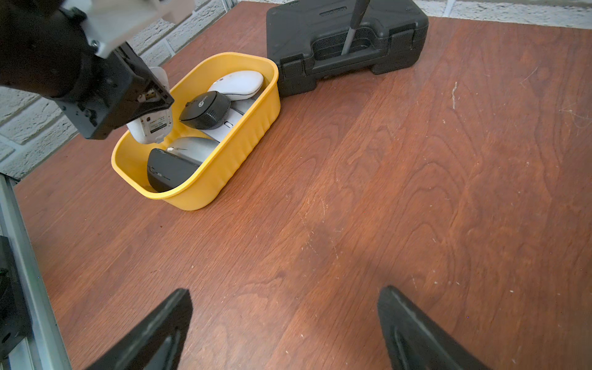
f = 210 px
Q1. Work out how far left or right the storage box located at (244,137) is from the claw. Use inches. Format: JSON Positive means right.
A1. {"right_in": -2.3}

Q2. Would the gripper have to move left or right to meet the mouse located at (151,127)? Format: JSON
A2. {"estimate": "left"}

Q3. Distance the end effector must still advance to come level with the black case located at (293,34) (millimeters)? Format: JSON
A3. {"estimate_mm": 345}

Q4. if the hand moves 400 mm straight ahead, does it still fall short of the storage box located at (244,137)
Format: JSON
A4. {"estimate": false}

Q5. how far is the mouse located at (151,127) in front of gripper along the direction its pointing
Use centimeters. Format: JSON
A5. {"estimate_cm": 17.6}

